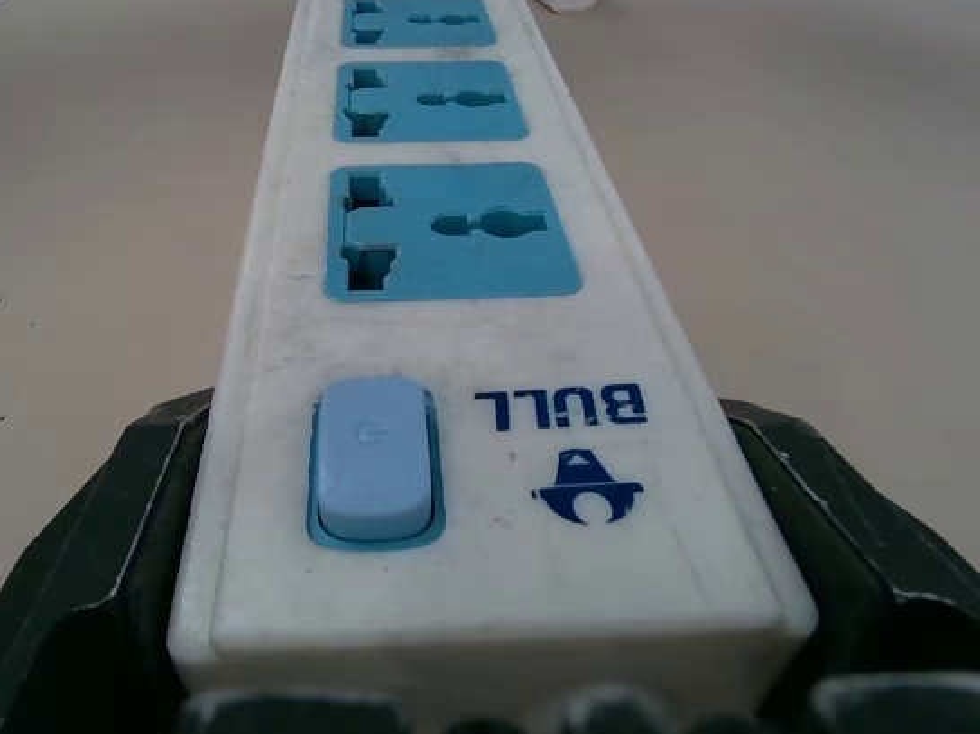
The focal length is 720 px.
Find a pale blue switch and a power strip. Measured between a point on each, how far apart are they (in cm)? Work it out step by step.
Pale blue switch: at (372, 442), depth ~ 6.8 cm
Power strip: at (480, 504), depth ~ 6.7 cm
Difference in the image plane ~ 1.2 cm
Depth difference = 6.8 - 6.7 = 0.1 cm
Distance = sqrt(difference in the image plane**2 + depth difference**2) = sqrt(1.2**2 + 0.1**2) = 1.2 cm
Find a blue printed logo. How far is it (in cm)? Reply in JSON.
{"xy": [580, 473], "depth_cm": 6.9}
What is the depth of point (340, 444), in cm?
6.8
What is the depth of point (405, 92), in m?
0.135
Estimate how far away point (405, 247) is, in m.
0.098
